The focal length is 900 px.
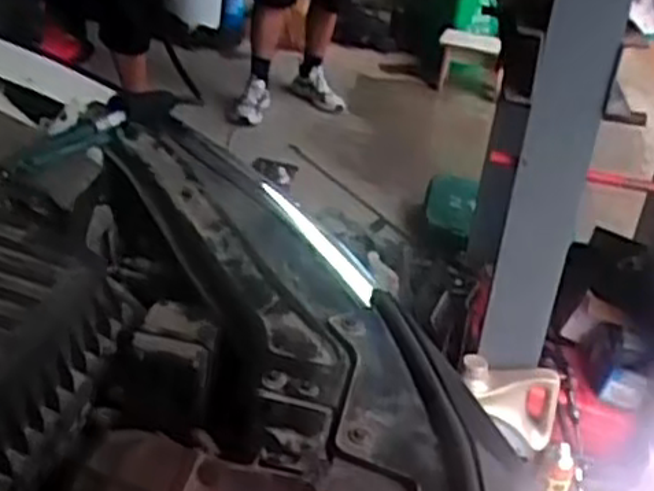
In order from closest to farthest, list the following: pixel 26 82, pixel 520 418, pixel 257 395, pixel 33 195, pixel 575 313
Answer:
pixel 257 395, pixel 33 195, pixel 26 82, pixel 520 418, pixel 575 313

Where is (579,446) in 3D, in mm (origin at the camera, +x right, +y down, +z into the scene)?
(509, 406, 1795)

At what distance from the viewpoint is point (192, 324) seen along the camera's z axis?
0.818m

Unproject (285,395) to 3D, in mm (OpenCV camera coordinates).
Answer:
(-37, 137, 815)

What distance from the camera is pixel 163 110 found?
1110 millimetres

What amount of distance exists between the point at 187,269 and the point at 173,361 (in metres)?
0.210

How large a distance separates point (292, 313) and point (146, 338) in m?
0.172

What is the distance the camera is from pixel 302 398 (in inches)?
32.08

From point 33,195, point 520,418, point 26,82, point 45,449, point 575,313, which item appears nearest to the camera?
point 45,449

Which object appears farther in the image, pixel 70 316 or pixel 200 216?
pixel 200 216

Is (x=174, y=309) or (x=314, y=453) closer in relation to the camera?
(x=314, y=453)

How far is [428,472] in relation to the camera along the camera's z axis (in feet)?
2.496

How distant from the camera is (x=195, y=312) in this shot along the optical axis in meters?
0.844

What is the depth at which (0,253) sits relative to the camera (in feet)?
2.427

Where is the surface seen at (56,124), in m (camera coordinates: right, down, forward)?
(-0.325, -0.146, 1.087)

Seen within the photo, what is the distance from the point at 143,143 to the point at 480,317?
125.3cm

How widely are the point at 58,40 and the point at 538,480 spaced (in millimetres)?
1982

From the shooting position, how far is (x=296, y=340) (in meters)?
0.880

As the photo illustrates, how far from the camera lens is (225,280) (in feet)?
3.045

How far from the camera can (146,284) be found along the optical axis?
39.87 inches

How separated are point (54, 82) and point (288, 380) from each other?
0.560 m

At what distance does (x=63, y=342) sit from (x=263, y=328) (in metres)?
0.208

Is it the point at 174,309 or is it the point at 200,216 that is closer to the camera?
the point at 174,309
